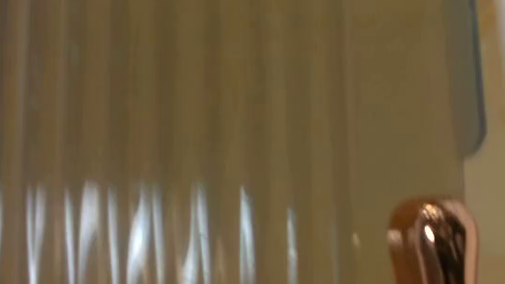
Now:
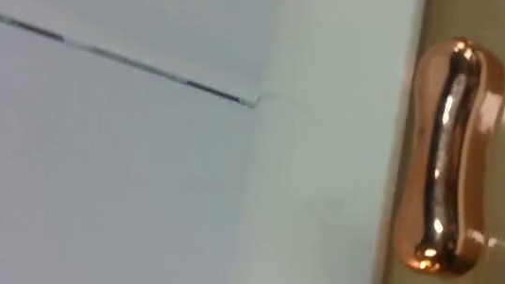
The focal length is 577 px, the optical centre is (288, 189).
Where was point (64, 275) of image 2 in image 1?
out of view
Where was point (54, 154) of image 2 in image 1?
out of view
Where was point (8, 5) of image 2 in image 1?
out of view
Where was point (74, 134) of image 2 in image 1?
out of view
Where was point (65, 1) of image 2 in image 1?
out of view
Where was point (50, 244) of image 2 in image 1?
out of view
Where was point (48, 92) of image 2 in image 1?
out of view
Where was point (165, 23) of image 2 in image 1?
out of view
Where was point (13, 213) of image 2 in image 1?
out of view
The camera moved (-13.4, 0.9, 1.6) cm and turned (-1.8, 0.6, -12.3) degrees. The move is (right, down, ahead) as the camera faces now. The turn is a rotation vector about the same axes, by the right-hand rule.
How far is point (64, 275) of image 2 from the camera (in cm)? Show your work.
Same point in image 1: out of view, so can't triangulate
Depth by eye ≈ 36.7 cm
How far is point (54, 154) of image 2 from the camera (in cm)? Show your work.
Same point in image 1: out of view, so can't triangulate
Depth by eye ≈ 33.9 cm
